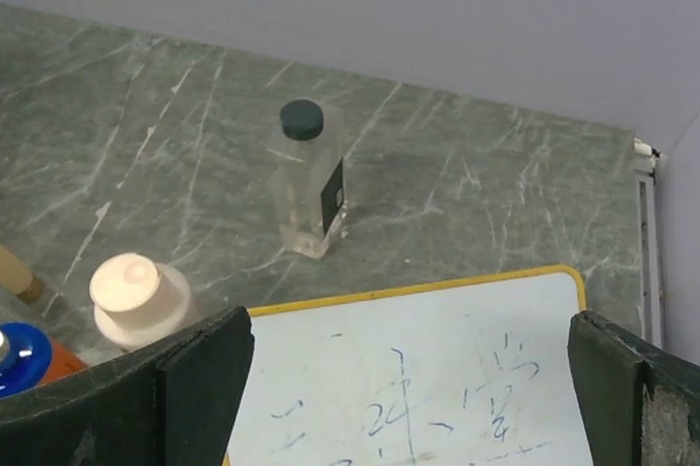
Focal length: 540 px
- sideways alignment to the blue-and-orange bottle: 274 millimeters left.
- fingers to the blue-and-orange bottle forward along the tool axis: 89 millimeters.
